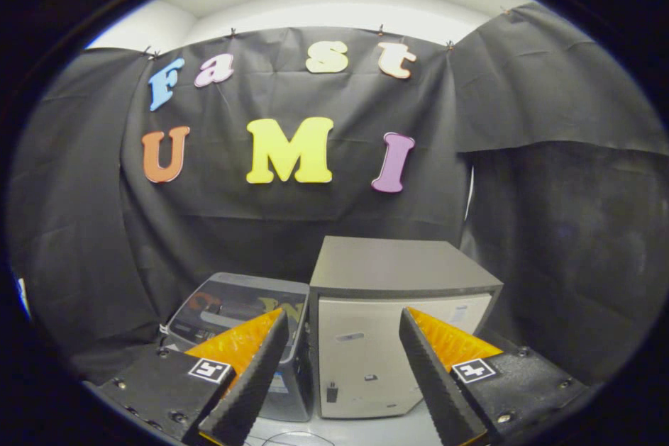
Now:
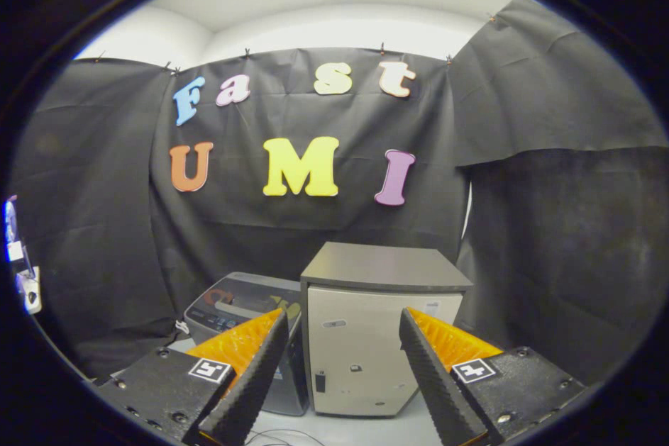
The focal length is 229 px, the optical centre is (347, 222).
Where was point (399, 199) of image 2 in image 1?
[398, 186]
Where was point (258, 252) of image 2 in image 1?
[242, 247]
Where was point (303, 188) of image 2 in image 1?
[292, 175]
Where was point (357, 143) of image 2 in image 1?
[352, 125]
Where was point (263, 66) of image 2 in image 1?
[250, 44]
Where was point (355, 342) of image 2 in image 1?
[372, 354]
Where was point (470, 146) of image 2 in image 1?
[475, 132]
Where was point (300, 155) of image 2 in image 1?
[289, 137]
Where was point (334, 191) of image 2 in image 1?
[327, 177]
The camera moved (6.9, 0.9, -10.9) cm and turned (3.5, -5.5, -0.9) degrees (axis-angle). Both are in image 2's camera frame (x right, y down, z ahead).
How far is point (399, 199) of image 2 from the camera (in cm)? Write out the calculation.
In image 1: (398, 186)
Lens distortion: small
Corrected for the turn = (398, 186) rotated by (-3.5, 5.5, 0.9) degrees = (422, 200)
Disparity in x = 422 − 399 = 23 px
Pixels from centre = 422 − 347 = 75 px
Depth = (focal length × move right − pixels from centre × move ahead) / disparity = (229 × 6.9 − 75 × (-10.9)) / 23 = (1580.1 − (-817.5)) / 23 = 2397.6 / 23 = 104.2 cm
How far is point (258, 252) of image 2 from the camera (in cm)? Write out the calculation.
In image 1: (242, 247)
Lens distortion: too large to triangulate
Estimated depth ≈ 112.8 cm
